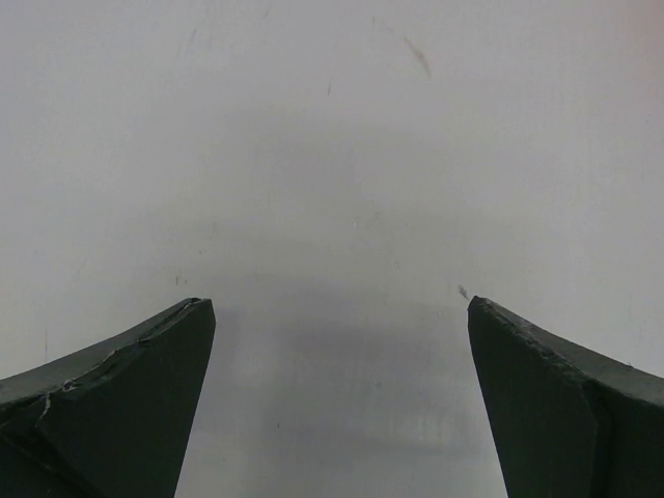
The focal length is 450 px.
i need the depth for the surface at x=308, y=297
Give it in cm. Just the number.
19.2
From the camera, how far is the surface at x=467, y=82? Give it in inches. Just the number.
8.3
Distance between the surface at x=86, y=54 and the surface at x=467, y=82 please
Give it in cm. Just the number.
20.9
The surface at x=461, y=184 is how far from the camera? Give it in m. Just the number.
0.197
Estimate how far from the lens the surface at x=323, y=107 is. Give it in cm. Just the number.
22.0
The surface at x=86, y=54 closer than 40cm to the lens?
yes
